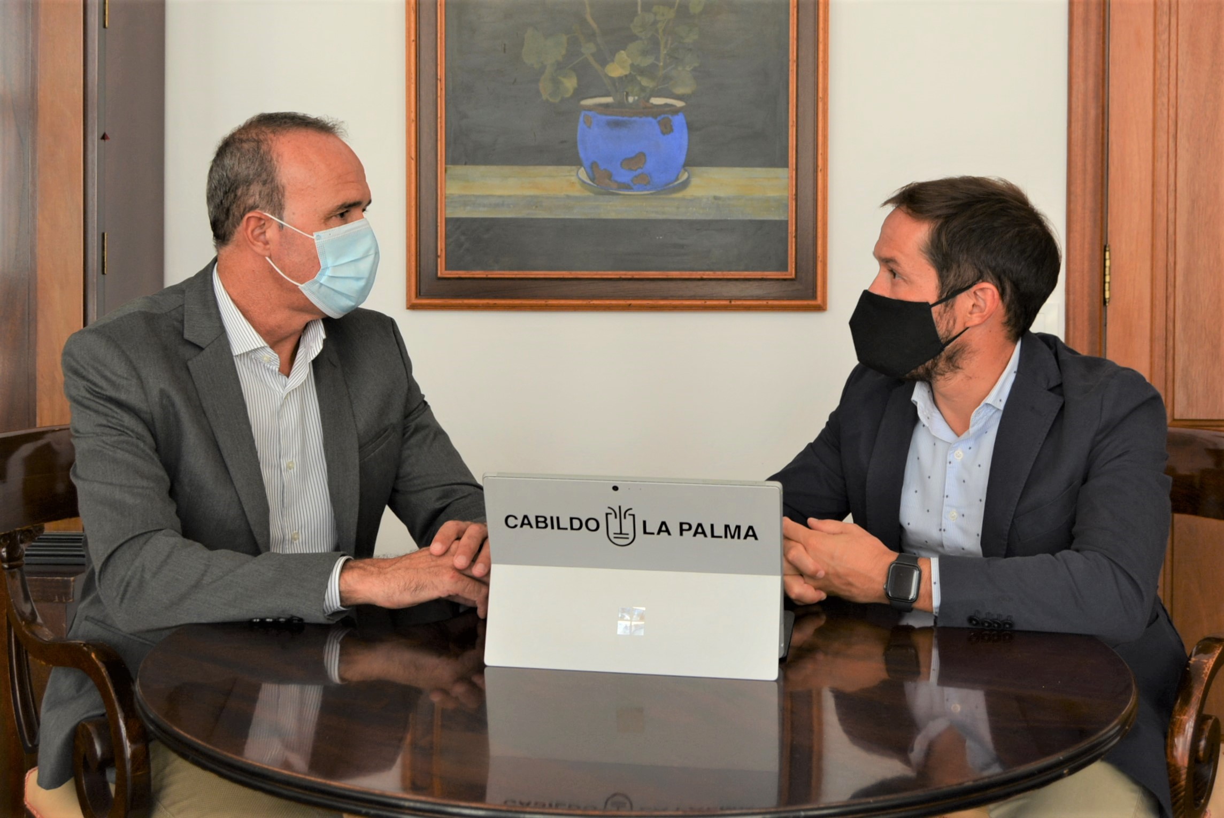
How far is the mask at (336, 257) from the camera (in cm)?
138.5
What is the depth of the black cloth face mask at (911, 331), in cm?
133.0
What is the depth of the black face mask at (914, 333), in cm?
133.0
